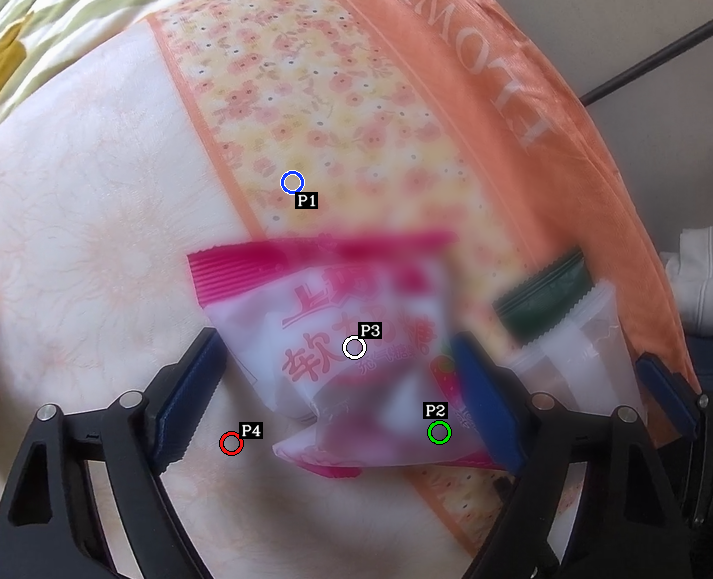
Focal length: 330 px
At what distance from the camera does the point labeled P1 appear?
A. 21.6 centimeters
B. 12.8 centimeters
B
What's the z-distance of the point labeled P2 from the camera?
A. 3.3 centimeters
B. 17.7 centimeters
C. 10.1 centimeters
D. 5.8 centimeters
C
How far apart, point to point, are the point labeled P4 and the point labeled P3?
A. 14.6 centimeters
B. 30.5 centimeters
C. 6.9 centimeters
C
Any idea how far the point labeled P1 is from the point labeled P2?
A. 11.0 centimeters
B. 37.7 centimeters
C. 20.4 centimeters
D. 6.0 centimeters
A
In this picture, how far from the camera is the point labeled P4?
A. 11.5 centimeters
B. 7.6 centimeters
A
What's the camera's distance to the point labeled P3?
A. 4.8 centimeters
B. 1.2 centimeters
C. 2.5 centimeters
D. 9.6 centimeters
D
